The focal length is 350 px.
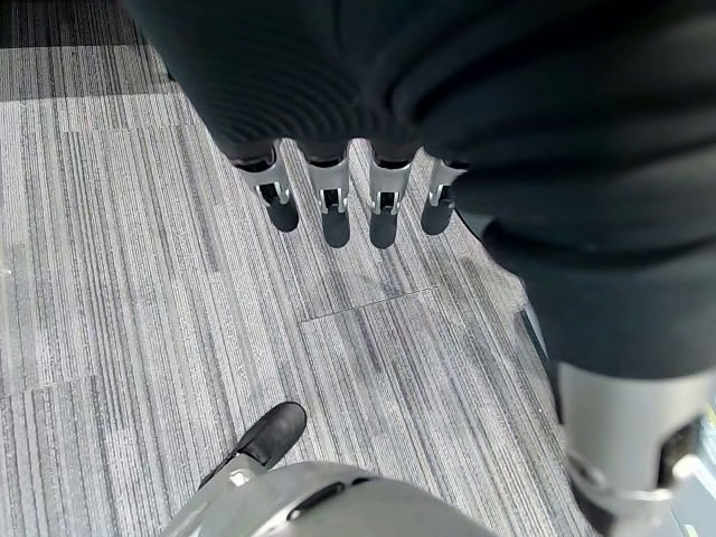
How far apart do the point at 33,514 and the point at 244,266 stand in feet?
1.38

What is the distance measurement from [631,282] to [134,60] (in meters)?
0.94

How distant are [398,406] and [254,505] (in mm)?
462

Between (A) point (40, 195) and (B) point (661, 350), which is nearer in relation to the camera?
(B) point (661, 350)

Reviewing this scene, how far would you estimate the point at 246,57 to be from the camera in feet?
0.20

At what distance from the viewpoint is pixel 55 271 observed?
533 mm

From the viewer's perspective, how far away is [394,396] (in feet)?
1.98

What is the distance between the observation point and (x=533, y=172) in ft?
0.19

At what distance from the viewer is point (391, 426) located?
0.59 m

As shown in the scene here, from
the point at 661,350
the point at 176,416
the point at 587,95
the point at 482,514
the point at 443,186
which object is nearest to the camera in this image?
the point at 587,95

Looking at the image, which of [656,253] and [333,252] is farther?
[333,252]

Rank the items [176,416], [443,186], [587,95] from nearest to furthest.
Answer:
[587,95]
[443,186]
[176,416]

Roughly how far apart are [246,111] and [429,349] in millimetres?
611

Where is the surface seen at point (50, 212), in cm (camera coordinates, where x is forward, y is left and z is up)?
(56.1, 50.2, 12.1)

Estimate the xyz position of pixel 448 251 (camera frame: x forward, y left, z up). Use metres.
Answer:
(0.742, -0.174, 0.078)

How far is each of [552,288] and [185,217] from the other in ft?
2.17

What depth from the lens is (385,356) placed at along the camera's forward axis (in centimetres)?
62.5

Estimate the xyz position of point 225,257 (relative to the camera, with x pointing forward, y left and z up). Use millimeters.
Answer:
(609, 243, 52)

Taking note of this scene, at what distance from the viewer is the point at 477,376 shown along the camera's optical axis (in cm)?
65.9

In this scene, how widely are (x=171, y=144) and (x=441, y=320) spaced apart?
0.61 metres

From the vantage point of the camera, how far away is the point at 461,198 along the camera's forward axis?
0.237 ft

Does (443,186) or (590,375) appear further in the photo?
(443,186)

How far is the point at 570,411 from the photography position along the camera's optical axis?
0.304 ft
